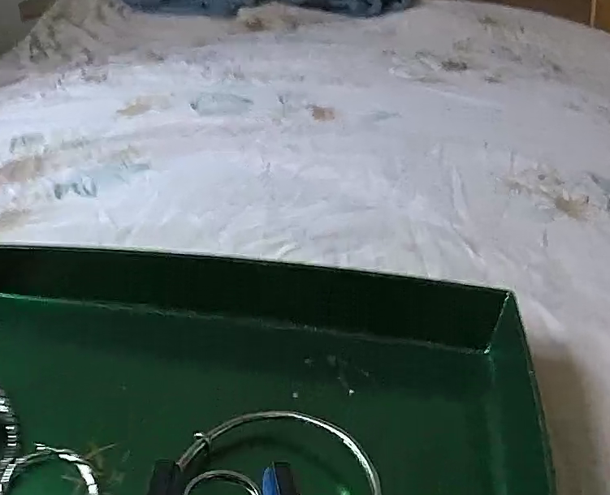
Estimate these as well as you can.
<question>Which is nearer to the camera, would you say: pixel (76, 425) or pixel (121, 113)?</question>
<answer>pixel (76, 425)</answer>
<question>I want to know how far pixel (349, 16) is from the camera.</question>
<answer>117.8 cm</answer>
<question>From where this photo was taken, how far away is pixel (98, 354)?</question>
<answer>19.9 cm</answer>
